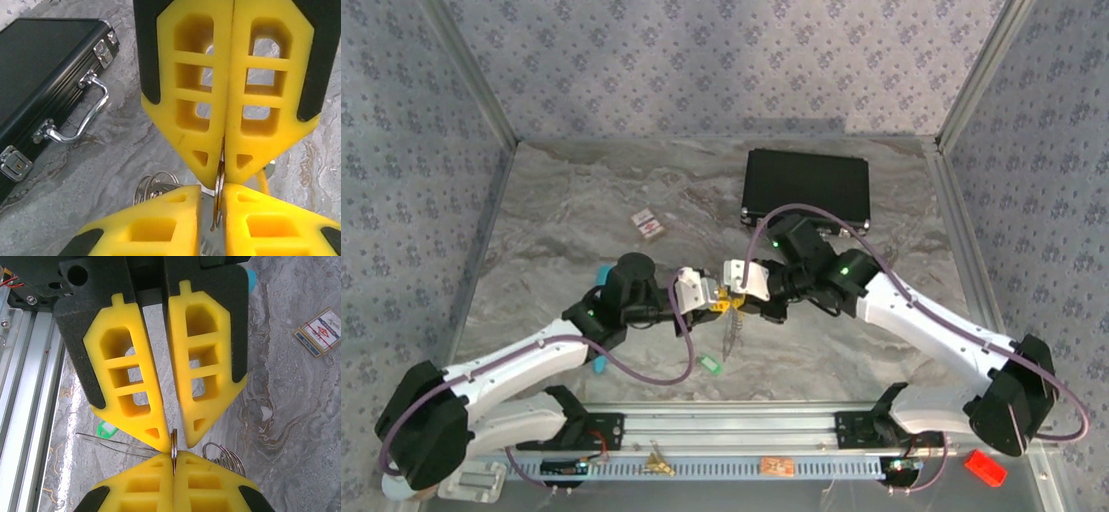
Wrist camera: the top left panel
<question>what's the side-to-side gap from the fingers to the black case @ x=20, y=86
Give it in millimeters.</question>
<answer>Roughly 241 millimeters left.</answer>
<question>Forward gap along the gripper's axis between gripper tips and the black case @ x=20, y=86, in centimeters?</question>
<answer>Something like 25.8 centimeters.</answer>
